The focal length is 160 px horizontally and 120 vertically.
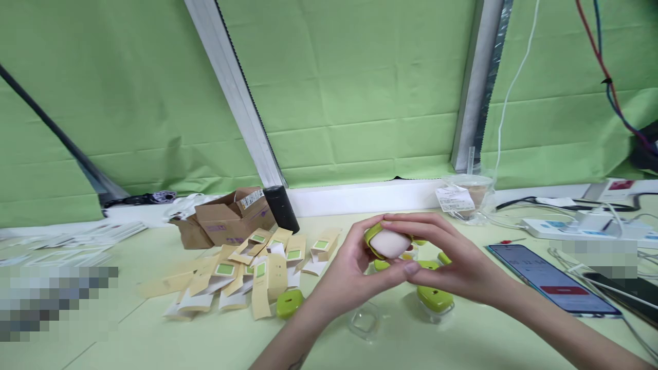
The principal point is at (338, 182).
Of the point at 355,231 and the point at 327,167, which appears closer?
the point at 355,231

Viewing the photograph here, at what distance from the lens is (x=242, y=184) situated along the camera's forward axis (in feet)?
2.508

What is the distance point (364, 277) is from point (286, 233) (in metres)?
0.414

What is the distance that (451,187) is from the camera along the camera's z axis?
473 millimetres

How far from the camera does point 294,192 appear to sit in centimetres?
64.0

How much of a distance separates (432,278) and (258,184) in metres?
0.764

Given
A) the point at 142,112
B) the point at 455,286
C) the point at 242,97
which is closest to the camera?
the point at 455,286

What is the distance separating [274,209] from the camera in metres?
0.518

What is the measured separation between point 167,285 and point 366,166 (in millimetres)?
722

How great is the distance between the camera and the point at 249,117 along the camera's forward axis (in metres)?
0.568

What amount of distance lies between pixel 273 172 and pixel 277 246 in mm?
381

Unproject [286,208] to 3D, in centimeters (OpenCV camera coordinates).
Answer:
(-16.6, 10.8, 52.5)

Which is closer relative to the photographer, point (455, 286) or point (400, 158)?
point (455, 286)

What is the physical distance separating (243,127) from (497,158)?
870 millimetres

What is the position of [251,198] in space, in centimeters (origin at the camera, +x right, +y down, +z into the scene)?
(-28.1, 6.4, 53.2)

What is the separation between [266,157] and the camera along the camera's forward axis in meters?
0.631

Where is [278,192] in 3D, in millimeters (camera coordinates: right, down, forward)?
(-179, 37, 499)

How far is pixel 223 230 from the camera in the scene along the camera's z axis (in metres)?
0.517

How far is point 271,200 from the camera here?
50.2cm

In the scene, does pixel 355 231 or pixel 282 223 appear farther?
pixel 282 223

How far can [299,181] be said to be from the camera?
2.380 ft

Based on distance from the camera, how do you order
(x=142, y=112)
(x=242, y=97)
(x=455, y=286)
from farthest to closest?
(x=142, y=112)
(x=242, y=97)
(x=455, y=286)

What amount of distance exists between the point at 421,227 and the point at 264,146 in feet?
2.057
